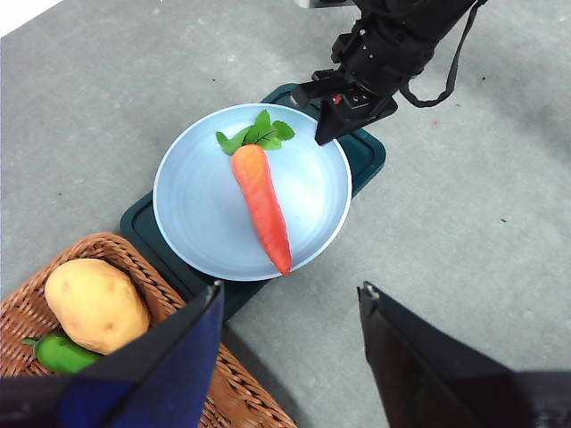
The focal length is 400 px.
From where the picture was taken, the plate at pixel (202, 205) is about 42.8cm away.
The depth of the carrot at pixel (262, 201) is 39.3cm.
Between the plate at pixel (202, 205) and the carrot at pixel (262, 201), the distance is 7.5cm.
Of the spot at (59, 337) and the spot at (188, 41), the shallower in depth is the spot at (59, 337).
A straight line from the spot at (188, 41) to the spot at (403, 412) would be 58.4cm long.
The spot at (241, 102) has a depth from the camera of 50.3cm.
